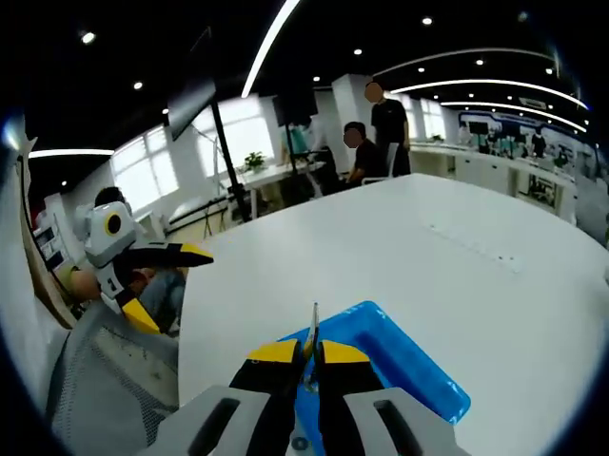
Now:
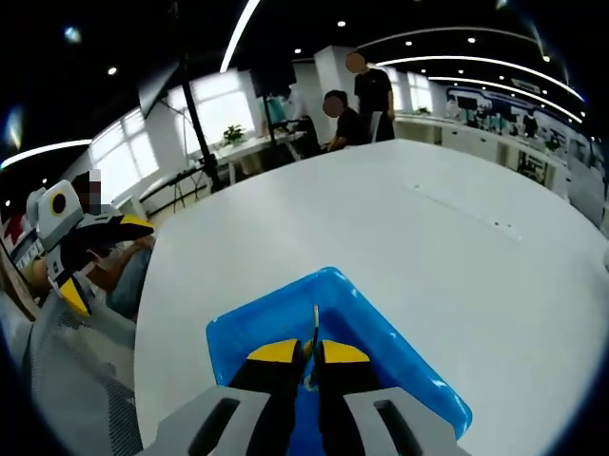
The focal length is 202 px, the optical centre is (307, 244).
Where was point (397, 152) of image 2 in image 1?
[412, 188]
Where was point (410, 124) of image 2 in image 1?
[424, 154]
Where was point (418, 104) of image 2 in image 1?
[431, 132]
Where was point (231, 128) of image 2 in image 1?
[252, 155]
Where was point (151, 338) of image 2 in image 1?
[195, 354]
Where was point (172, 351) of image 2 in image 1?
[220, 365]
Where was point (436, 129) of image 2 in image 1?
[449, 158]
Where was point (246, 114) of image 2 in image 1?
[267, 140]
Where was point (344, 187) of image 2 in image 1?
[368, 226]
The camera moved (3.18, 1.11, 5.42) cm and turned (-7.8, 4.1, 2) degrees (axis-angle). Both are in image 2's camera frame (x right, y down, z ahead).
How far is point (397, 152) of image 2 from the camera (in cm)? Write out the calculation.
Same point in image 1: (412, 188)
Lens distortion: too large to triangulate
Depth ≈ 66.6 cm
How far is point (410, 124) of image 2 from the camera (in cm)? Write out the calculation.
Same point in image 1: (424, 154)
Lens distortion: too large to triangulate
Depth ≈ 244.6 cm
